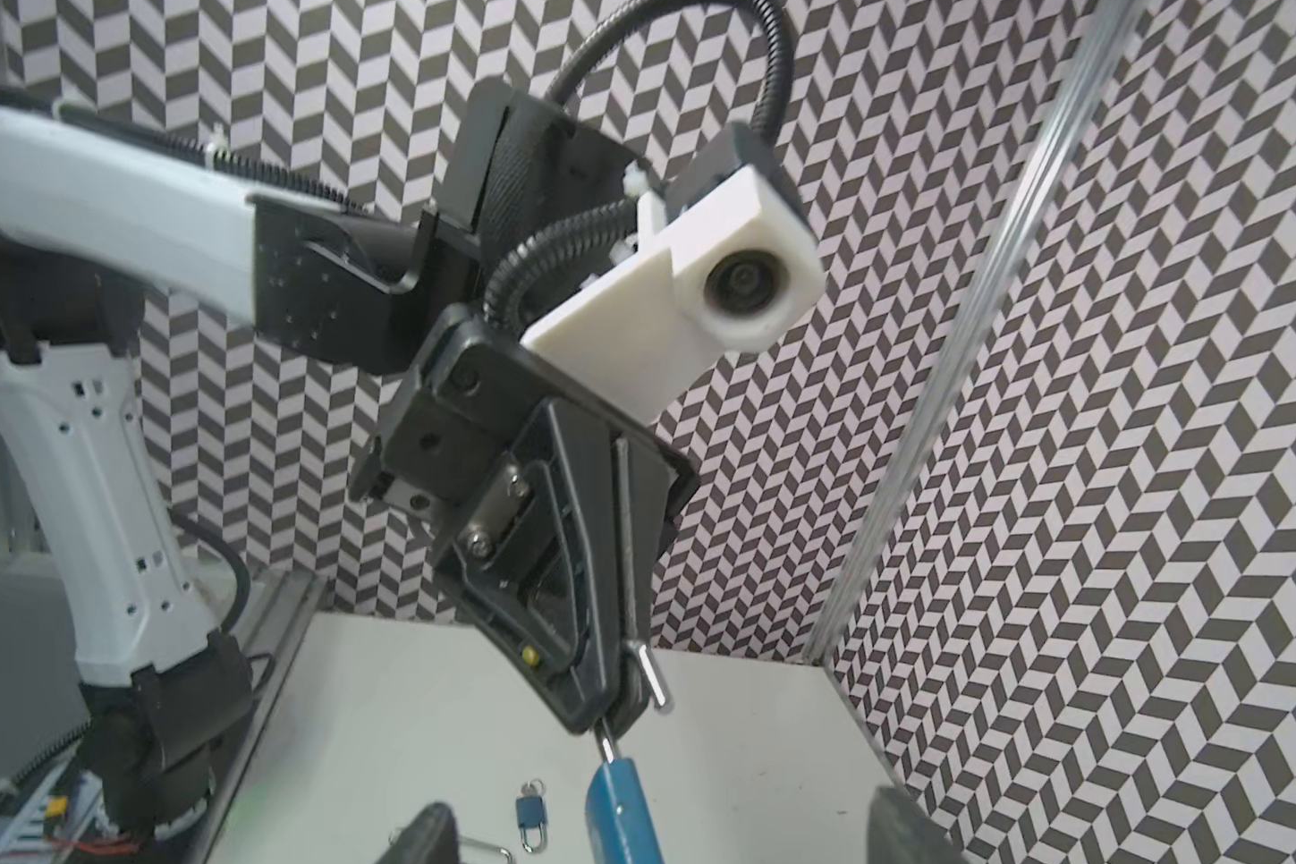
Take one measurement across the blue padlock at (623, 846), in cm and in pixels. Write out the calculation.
True size ~ 1.3 cm
Edges: (593, 853), (657, 839)
Size in pixels = sqrt((657 - 593)**2 + (853 - 839)**2) = 66 px
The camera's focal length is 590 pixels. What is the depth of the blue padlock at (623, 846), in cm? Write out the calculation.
Depth = focal length * true size / size in pixels = 590 * 1.3 / 66 = 11.6 cm
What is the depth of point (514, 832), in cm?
54.2
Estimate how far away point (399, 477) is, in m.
0.185
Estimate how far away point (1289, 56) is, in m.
0.517
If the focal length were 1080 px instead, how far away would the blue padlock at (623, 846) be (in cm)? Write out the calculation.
Depth = focal length * true size / size in pixels = 1080 * 1.3 / 66 = 21.3 cm
